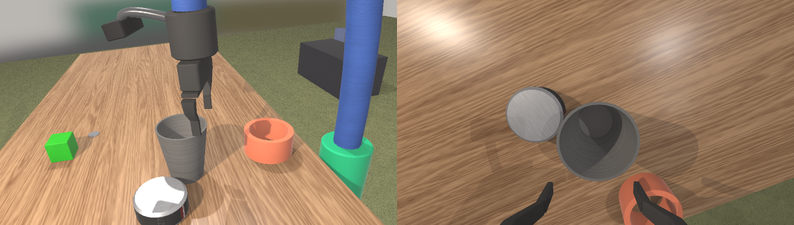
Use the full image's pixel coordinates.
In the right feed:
(1) From the camera, how far is the can at (535,113) (cm)? Roughly is fine.
Solution: 23
(2) Checking: how far is the spot at pixel (793,175) from my camera right now (cm)? Roughly is fine.
Solution: 29
(3) Of the two, the spot at pixel (407,121) and the spot at pixel (727,189), which one is farther back?
Solution: spot at pixel (727,189)
(4) Looking at this photo, what's the depth of the cup at (597,141) (cm)? Roughly is fine.
Solution: 25
